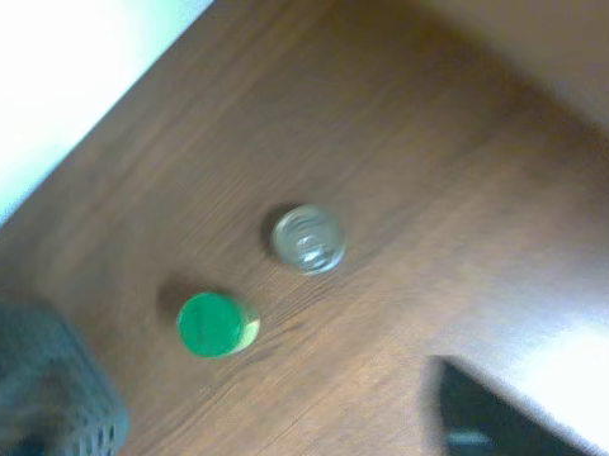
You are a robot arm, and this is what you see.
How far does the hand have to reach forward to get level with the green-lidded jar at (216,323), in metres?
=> 0.267 metres or so.
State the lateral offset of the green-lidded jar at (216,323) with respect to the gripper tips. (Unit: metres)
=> Maybe 0.040 metres left.
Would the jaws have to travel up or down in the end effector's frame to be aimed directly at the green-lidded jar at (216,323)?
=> It's down.
